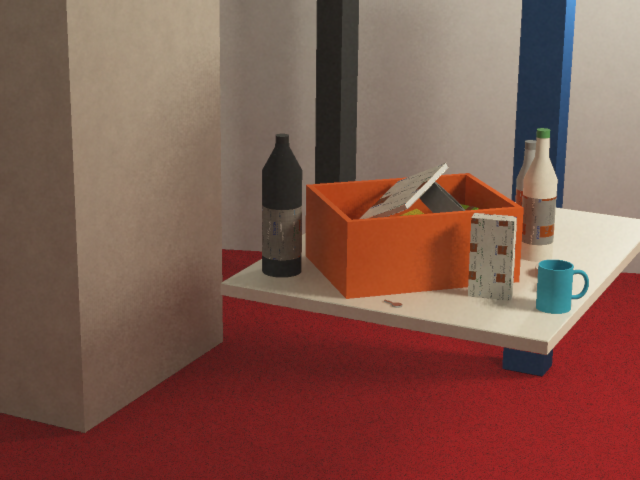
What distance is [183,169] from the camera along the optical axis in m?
4.410

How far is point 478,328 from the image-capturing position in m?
2.847

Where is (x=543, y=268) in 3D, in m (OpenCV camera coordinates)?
(0.459, 0.058, 2.915)

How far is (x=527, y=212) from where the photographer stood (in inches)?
127.13

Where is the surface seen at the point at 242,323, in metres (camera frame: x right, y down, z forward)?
(-0.272, 0.293, 4.982)

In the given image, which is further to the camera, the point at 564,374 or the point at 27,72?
the point at 564,374

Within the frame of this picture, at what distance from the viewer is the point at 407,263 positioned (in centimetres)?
302.0

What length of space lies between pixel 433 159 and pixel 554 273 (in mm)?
2656

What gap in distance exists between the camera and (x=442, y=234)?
9.922 ft

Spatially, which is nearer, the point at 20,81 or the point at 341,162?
the point at 20,81

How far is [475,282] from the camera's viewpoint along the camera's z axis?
3.011 metres

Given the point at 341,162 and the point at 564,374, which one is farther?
the point at 341,162

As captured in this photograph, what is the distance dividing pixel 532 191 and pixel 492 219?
11.09 inches

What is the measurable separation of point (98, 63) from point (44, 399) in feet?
3.289

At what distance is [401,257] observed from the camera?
301.1 cm

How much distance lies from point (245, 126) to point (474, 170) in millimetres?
916

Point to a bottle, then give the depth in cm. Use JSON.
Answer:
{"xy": [539, 203], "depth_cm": 320.9}

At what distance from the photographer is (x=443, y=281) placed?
3059mm
